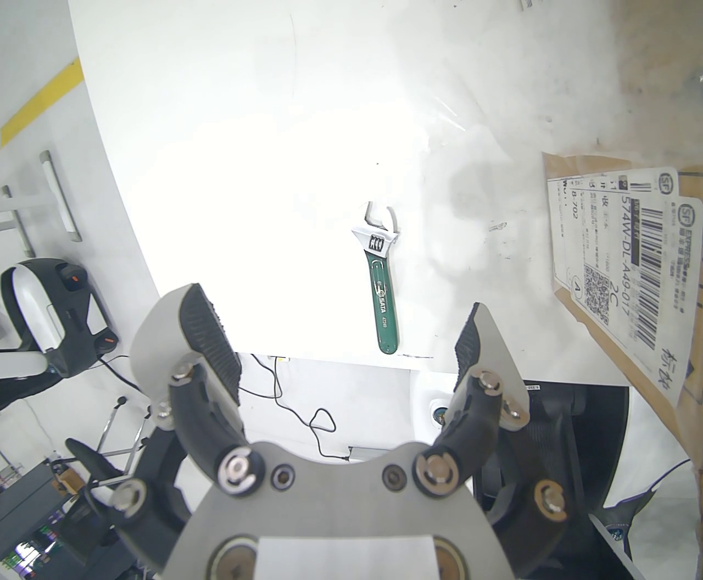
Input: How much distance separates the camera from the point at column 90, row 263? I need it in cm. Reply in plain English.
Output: About 142.8 centimeters from the camera.
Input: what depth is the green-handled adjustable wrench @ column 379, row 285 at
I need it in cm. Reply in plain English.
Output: Maybe 25.3 centimeters.
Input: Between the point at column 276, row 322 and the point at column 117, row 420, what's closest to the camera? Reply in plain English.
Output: Closer: the point at column 276, row 322
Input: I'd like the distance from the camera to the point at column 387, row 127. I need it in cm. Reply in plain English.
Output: Roughly 20.4 centimeters.
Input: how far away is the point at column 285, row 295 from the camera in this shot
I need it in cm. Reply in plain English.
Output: It's roughly 30.1 centimeters from the lens.
